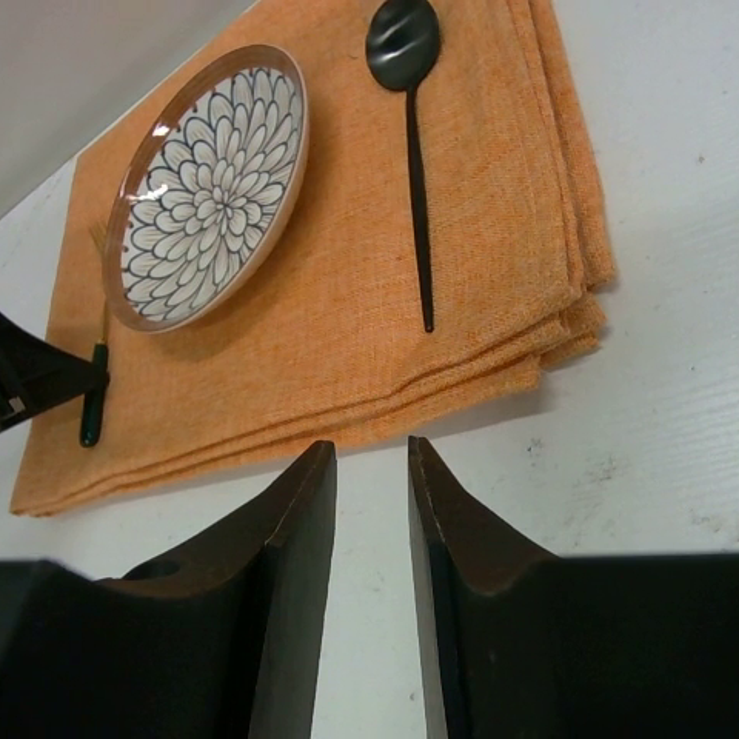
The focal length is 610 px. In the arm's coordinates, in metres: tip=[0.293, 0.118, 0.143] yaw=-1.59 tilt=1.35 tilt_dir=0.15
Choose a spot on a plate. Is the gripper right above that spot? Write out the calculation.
Plate: pixel (213, 180)
Where the gripper would land: (563, 521)
Gap right in the picture ≈ -0.215 m
Gap up in the picture ≈ 0.261 m
Picture right, in the arm's axes = (cos(yaw), sin(yaw)) = (cos(-1.59), sin(-1.59)) = (-0.019, -1.000)
Picture up, in the arm's axes = (-sin(yaw), cos(yaw)) = (1.000, -0.019)
Move = gap right · picture right + gap up · picture up = -0.215 · (-0.019, -1.000) + 0.261 · (1.000, -0.019) = (0.265, 0.210) m
New position = tip + move = (0.293, 0.118) + (0.265, 0.210) = (0.558, 0.328) m
Length of the move = √(0.265² + 0.210²) = 0.338 m
Lined up (within 0.02 m)? 0.338 ≥ 0.02, so no
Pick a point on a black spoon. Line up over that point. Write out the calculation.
Black spoon: pixel (405, 31)
Where the gripper would land: (563, 521)
Gap right in the picture ≈ -0.038 m
Gap up in the picture ≈ 0.265 m
Picture right, in the arm's axes = (cos(yaw), sin(yaw)) = (cos(-1.59), sin(-1.59)) = (-0.019, -1.000)
Picture up, in the arm's axes = (-sin(yaw), cos(yaw)) = (1.000, -0.019)
Move = gap right · picture right + gap up · picture up = -0.038 · (-0.019, -1.000) + 0.265 · (1.000, -0.019) = (0.266, 0.033) m
New position = tip + move = (0.293, 0.118) + (0.266, 0.033) = (0.559, 0.151) m
Length of the move = √(0.266² + 0.033²) = 0.268 m
Lined up before moving (within 0.02 m)? 0.268 ≥ 0.02, so no
